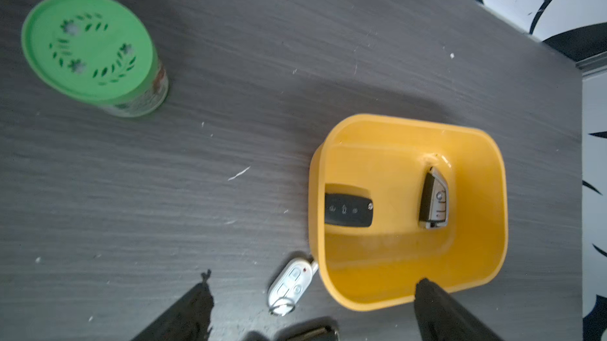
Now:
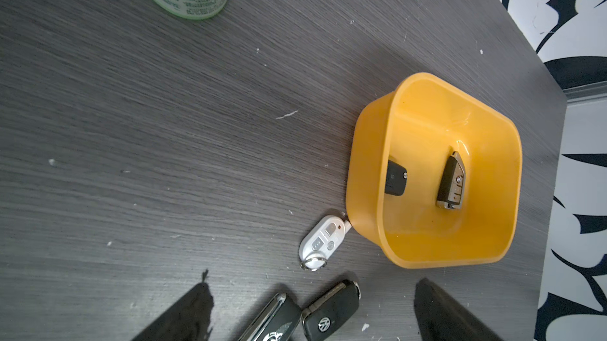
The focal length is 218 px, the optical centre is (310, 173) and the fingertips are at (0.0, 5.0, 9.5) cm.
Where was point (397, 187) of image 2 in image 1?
[364, 219]
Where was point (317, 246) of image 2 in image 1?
[283, 293]
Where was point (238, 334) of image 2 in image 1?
out of view
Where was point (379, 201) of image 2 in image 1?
[320, 247]
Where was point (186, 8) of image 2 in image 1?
[128, 112]
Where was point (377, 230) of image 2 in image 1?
[323, 277]
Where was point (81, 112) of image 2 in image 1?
[57, 215]
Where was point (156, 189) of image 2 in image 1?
[125, 265]
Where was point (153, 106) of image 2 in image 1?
[115, 196]
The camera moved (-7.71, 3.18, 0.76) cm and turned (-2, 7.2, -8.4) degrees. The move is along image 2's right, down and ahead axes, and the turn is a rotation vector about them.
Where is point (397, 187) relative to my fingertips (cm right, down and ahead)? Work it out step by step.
Same point in image 1: (364, 219)
Lens distortion: small
Corrected for the turn = (364, 219) rotated by (2, -7.2, 8.4) degrees = (329, 215)
Shift in x = 329 − 397 = -68 px
Pixels from centre = 329 − 310 = 19 px
Depth = (focal length × move right − pixels from centre × move ahead) / shift = (218 × (-7.71) − 19 × 0.76) / (-68) = (-1680.78 − 14.44) / (-68) = -1695.22 / (-68) = 24.9 cm
Right of the camera = (x − centre x) × depth / focal length = (397 − 310) × 24.9 / 218 = 9.9 cm
Down from the camera = (y − centre y) × depth / focal length = (187 − 173) × 24.9 / 218 = 1.6 cm
From the fingertips = (right, down, depth) − fingertips = (9.9, 1.6, 24.9) − (0.0, 5.0, 9.5) = (9.9, -3.4, 15.4) cm
Would the fingertips close on that exact spot? no
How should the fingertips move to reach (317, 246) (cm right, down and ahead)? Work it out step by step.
Same point in image 1: (283, 293)
Lens distortion: small
Corrected for the turn = (283, 293) rotated by (2, -7.2, 8.4) degrees = (238, 279)
Shift in x = 238 − 317 = -79 px
Pixels from centre = 238 − 310 = -72 px
Depth = (focal length × move right − pixels from centre × move ahead) / shift = (218 × (-7.71) − (-72) × 0.76) / (-79) = (-1680.78 − (-54.72)) / (-79) = -1626.06 / (-79) = 20.6 cm
Right of the camera ≈ 0.7 cm
Down from the camera ≈ 6.5 cm
From the fingertips = (right, down, depth) − fingertips = (0.7, 6.5, 20.6) − (0.0, 5.0, 9.5) = (0.7, 1.5, 11.1) cm
Would the fingertips close on that exact spot? no
